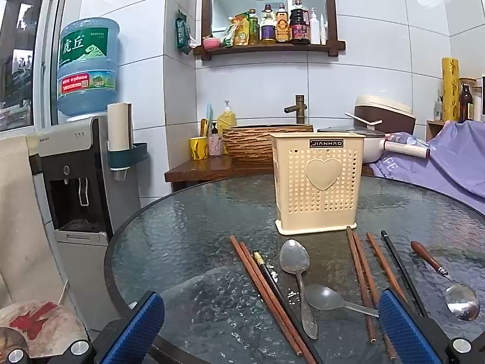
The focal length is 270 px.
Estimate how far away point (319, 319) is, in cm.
24.3
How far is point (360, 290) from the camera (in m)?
0.279
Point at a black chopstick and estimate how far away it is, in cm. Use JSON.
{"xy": [259, 258], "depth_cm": 34.5}
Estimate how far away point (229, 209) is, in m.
0.552
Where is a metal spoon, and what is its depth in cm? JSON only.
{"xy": [295, 262], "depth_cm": 32.3}
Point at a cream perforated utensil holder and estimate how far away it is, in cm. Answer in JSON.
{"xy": [317, 167], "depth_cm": 38.9}
